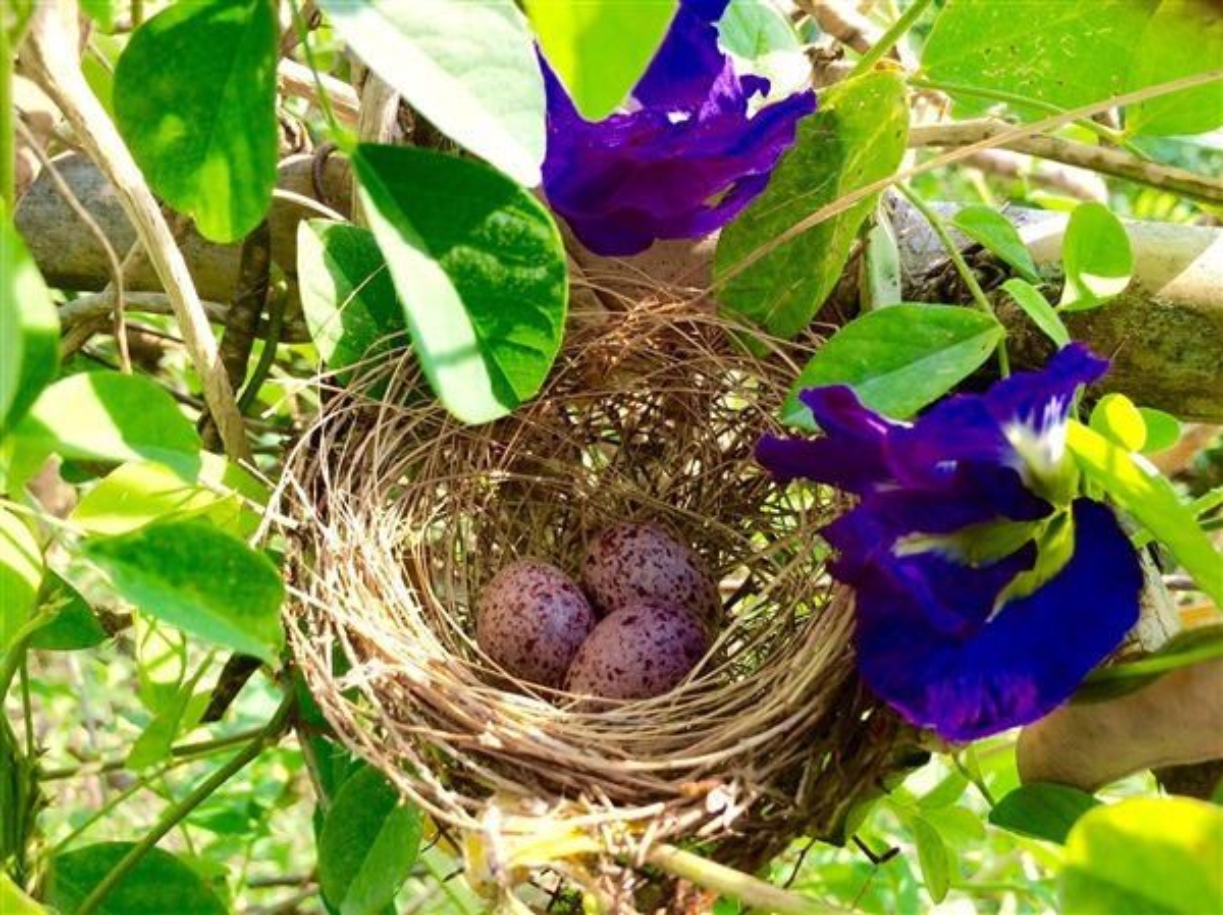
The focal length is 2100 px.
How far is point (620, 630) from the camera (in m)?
0.304
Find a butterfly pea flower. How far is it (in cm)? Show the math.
Location: (969, 547)
Edge pixels: (846, 388), (1042, 714)
Apparent size = √((1042 - 846)² + (714 - 388)²) = 380 px
Real size ≈ 4.1 cm
Distance from the camera = focal length · real size / apparent size = 2100 · 4.1 / 380 = 22.7 cm
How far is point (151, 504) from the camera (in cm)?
24.8
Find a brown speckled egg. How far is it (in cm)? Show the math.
Location: (639, 653)
Edge pixels: (565, 683), (704, 626)
Apparent size = √((704 - 565)² + (683 - 626)²) = 150 px
Real size ≈ 2.1 cm
Distance from the camera = focal length · real size / apparent size = 2100 · 2.1 / 150 = 29.4 cm
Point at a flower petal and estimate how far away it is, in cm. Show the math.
Location: (1003, 640)
Edge pixels: (871, 687), (1140, 583)
Apparent size = √((1140 - 871)² + (687 - 583)²) = 288 px
Real size ≈ 3.0 cm
Distance from the camera = focal length · real size / apparent size = 2100 · 3.0 / 288 = 21.9 cm
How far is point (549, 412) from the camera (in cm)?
31.0
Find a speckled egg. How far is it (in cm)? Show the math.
Location: (647, 571)
Edge pixels: (586, 555), (716, 589)
Apparent size = √((716 - 586)² + (589 - 555)²) = 134 px
Real size ≈ 2.0 cm
Distance from the camera = focal length · real size / apparent size = 2100 · 2.0 / 134 = 31.3 cm
